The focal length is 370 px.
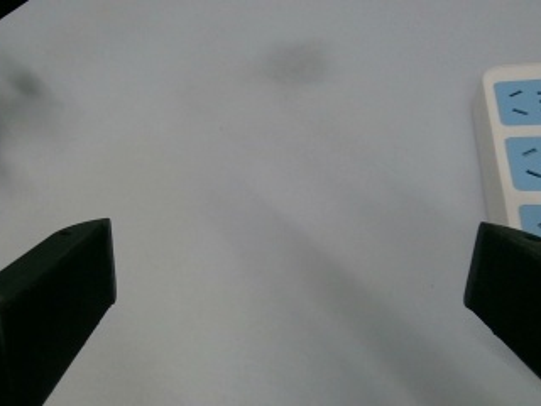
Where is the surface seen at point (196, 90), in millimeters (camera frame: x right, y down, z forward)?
(-65, -100, 323)

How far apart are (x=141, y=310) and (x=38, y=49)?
0.372 meters

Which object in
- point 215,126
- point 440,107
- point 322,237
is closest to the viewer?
point 322,237

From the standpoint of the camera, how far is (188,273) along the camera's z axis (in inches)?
9.44

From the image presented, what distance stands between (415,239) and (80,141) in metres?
0.291

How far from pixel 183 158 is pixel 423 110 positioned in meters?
0.179

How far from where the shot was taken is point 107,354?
226mm

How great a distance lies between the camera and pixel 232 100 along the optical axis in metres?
0.306

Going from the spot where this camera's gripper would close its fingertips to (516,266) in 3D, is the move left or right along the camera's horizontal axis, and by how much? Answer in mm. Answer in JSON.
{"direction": "right", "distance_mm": 50}

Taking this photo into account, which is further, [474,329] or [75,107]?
[75,107]

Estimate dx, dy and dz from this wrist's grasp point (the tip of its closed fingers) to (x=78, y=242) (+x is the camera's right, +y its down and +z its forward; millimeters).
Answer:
(-44, 2, -36)

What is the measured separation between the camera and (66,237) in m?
0.080

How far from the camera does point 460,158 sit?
236 mm

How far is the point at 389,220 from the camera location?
226 millimetres

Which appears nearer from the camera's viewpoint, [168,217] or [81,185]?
[168,217]

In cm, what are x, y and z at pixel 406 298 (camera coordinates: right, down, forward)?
(7.4, 5.2, 20.3)

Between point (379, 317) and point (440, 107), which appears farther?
point (440, 107)

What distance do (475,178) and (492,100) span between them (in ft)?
0.150

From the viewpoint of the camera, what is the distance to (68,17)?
44.3cm

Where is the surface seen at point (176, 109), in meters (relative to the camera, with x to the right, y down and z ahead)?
(-0.082, -0.082, 0.317)

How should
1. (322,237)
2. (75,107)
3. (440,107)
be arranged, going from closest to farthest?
(322,237) < (440,107) < (75,107)

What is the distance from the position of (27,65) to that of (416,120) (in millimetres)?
427

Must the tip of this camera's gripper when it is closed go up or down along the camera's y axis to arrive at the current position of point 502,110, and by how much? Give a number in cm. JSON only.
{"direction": "up", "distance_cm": 5.9}

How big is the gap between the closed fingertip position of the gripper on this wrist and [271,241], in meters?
0.126

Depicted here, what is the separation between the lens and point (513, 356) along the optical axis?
0.593 feet

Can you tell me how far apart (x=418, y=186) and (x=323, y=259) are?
75mm

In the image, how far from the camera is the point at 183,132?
0.302m
